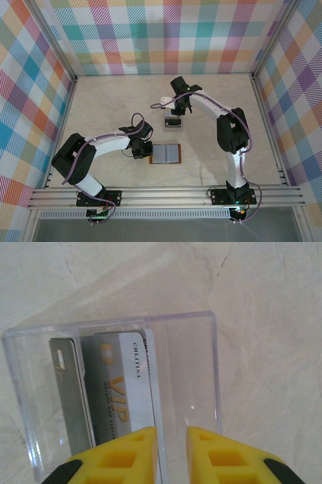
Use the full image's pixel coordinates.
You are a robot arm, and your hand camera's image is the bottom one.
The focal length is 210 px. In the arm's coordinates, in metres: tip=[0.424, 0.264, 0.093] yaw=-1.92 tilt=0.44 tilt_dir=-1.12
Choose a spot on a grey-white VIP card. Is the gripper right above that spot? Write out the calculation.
Grey-white VIP card: at (115, 384)
Going straight down, the gripper lands at: (161, 421)
Offset right in the picture ≈ -0.022 m
Offset up in the picture ≈ 0.016 m
Picture right, in the arm's axes = (cos(yaw), sin(yaw)) = (cos(-1.92), sin(-1.92)) = (-0.342, -0.940)
Picture up, in the arm's axes = (-sin(yaw), cos(yaw)) = (0.940, -0.342)
Move = offset right × picture right + offset up × picture up = -0.022 × (-0.342, -0.940) + 0.016 × (0.940, -0.342) = (0.023, 0.015) m
New position = tip + move = (0.424, 0.264) + (0.023, 0.015) = (0.447, 0.279) m
Length of the move = √(0.023² + 0.015²) = 0.027 m
Lined up (within 0.02 m)? 0.027 ≥ 0.02, so no
